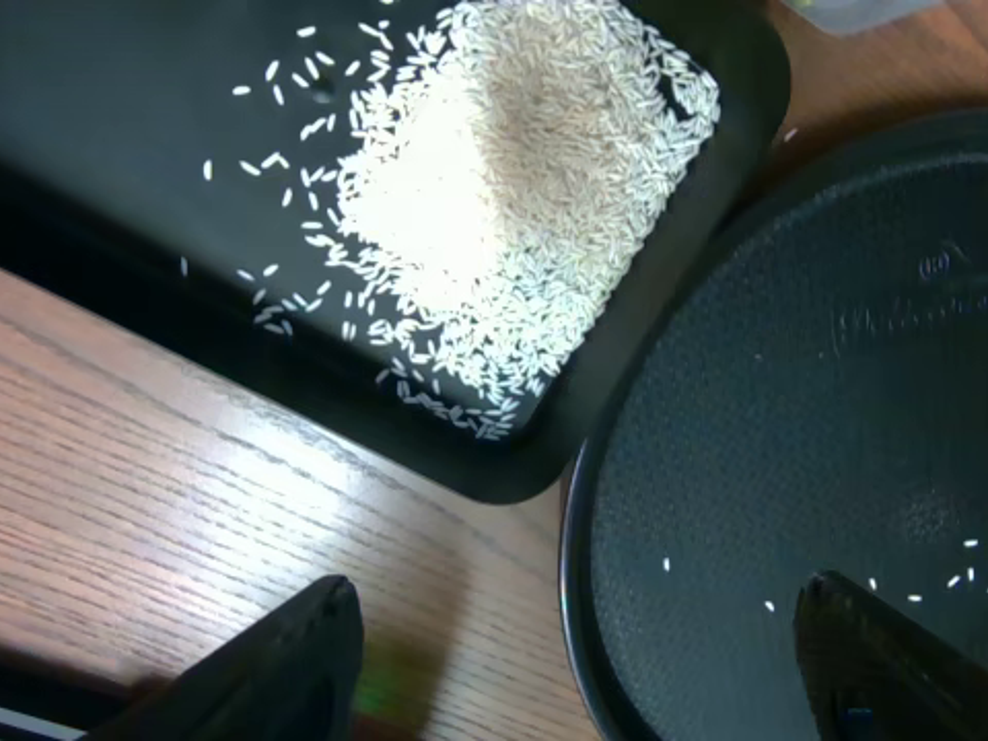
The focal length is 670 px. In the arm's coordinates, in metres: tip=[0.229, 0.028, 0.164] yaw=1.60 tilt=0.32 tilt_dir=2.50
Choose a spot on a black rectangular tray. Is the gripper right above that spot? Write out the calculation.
Black rectangular tray: pixel (42, 186)
Going straight down, the gripper lands at: (489, 366)
Gap right in the picture: about -0.147 m
Gap up in the picture: about 0.065 m
Picture right, in the arm's axes = (cos(yaw), sin(yaw)) = (cos(1.60), sin(1.60)) = (-0.029, 1.000)
Picture up, in the arm's axes = (-sin(yaw), cos(yaw)) = (-1.000, -0.029)
Move = gap right * picture right + gap up * picture up = -0.147 * (-0.029, 1.000) + 0.065 * (-1.000, -0.029) = (-0.061, -0.149) m
Goal = tip + move = (0.229, 0.028) + (-0.061, -0.149) = (0.168, -0.121) m
Length of the move = sqrt((-0.061)^2 + (-0.149)^2) = 0.161 m
Lined up (within 0.02 m)? 0.161 >= 0.02, so no
